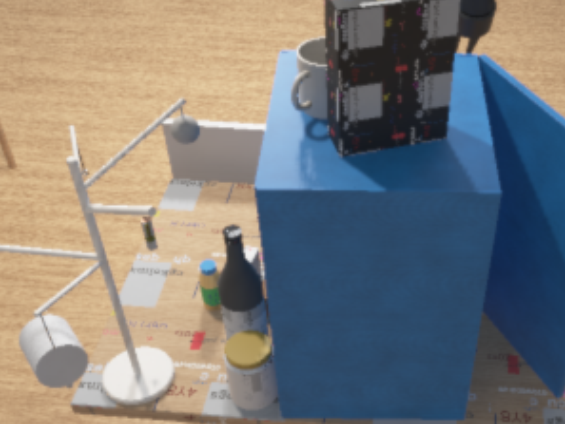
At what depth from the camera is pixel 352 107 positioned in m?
1.030

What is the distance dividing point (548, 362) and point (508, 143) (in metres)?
0.395

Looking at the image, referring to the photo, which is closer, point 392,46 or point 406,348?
point 392,46

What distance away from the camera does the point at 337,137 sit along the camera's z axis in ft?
3.495

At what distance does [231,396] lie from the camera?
138.6cm

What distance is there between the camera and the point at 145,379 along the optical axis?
1.427 meters

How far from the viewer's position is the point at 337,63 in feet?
3.238

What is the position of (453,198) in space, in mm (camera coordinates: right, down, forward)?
(223, -18, 1011)

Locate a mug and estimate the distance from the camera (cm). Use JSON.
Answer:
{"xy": [50, 358], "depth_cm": 118.7}

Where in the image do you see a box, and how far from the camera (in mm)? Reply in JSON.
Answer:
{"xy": [389, 63], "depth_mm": 1001}

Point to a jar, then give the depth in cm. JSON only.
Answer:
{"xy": [250, 369], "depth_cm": 130.3}

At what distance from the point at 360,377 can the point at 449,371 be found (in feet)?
0.480

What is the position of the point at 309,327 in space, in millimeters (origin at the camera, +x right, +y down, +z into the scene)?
(41, 177, 1198)

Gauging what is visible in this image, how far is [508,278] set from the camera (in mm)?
1376

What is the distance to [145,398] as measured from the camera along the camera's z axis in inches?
54.93

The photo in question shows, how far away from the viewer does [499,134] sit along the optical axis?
50.20 inches

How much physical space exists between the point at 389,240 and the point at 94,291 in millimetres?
1722

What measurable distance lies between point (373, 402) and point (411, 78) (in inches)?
22.42

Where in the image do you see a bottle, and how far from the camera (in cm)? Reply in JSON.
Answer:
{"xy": [240, 288], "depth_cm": 132.4}
